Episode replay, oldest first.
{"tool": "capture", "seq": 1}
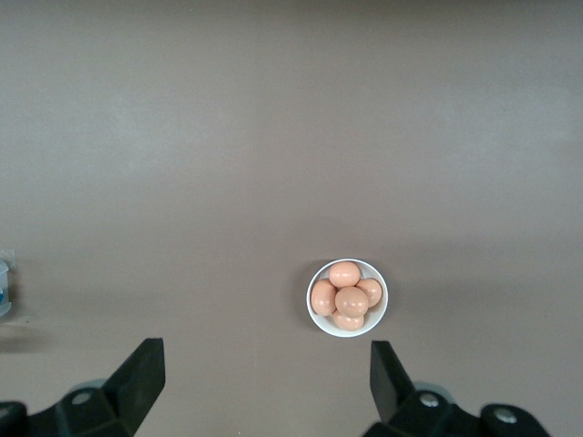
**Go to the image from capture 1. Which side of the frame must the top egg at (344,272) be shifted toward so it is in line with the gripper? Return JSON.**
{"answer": "left"}

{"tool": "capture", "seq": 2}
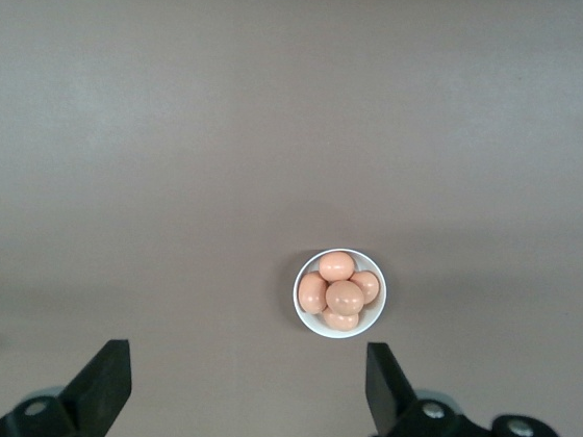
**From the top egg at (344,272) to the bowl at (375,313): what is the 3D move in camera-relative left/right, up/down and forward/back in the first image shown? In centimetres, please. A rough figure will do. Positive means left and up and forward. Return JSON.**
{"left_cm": -5, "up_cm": -6, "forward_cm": 2}

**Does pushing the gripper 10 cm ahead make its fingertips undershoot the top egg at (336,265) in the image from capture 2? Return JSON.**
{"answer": true}

